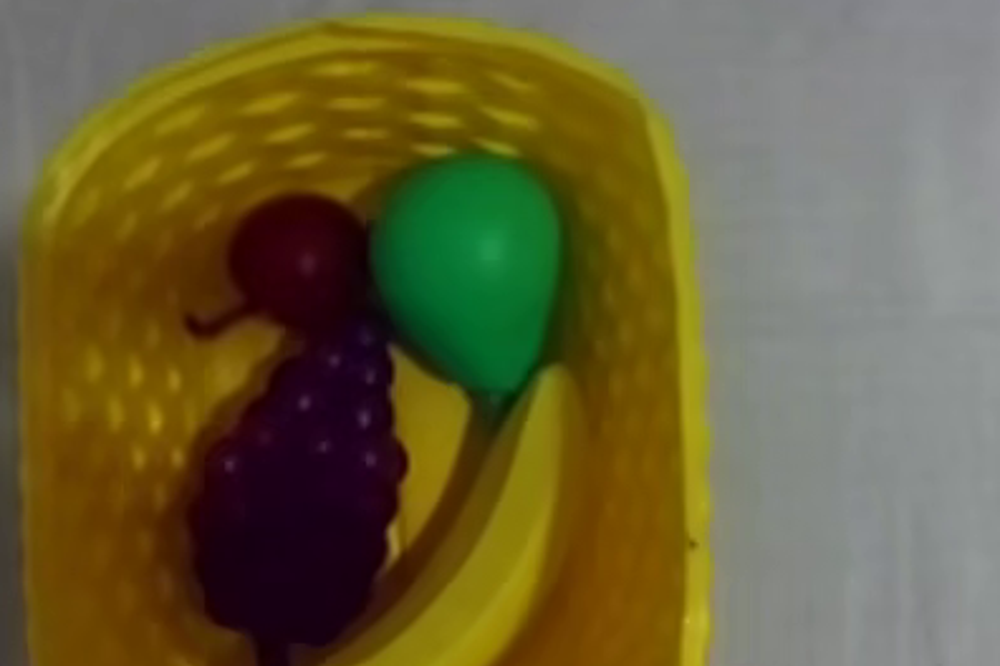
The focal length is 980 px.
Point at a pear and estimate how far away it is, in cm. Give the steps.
Pixel: (470, 266)
Endpoints: (439, 371), (491, 155)
Size in the image = sqrt((491 - 439)**2 + (371 - 155)**2) = 222 px
True size ~ 7.1 cm
Distance = focal length * true size / size in the image = 980 * 7.1 / 222 = 31.3 cm
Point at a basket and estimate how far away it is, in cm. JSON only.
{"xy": [667, 568], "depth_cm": 25.8}
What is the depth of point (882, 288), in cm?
34.6
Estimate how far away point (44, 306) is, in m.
0.264
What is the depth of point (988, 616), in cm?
33.6
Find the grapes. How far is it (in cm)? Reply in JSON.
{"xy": [301, 505], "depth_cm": 31.6}
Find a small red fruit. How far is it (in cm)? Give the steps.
Pixel: (296, 261)
Endpoints: (273, 201), (279, 322)
Size in the image = sqrt((279 - 273)**2 + (322 - 201)**2) = 121 px
True size ~ 4.0 cm
Distance = focal length * true size / size in the image = 980 * 4.0 / 121 = 32.4 cm
